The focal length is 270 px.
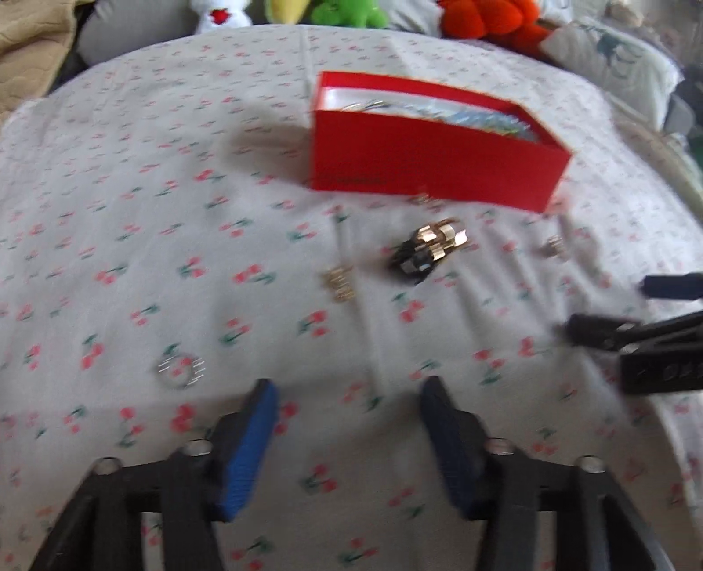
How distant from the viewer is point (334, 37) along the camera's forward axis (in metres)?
0.378

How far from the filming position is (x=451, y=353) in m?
0.138

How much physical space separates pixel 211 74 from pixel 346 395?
424mm

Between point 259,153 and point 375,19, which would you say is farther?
point 375,19

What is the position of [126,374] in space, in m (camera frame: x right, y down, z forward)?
(-0.101, 0.036, 0.116)

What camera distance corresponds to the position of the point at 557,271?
18.0 centimetres

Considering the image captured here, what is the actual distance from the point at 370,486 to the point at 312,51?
1.609ft

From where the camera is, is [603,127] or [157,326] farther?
[603,127]

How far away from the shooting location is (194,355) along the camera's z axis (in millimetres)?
127

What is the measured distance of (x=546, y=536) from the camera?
0.275 ft

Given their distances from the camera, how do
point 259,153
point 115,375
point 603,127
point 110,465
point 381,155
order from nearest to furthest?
point 110,465, point 115,375, point 381,155, point 259,153, point 603,127

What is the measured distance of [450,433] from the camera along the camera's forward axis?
0.263ft

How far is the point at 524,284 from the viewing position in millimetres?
171

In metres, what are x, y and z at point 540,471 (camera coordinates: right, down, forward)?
(0.046, 0.043, 0.061)

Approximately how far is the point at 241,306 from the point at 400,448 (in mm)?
93

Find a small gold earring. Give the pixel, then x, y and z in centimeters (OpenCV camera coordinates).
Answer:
(338,282), at (-0.6, -0.6, 15.8)

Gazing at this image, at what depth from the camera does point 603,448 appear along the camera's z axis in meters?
0.103

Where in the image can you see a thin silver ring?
[180, 371]

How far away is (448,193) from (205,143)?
0.191 meters
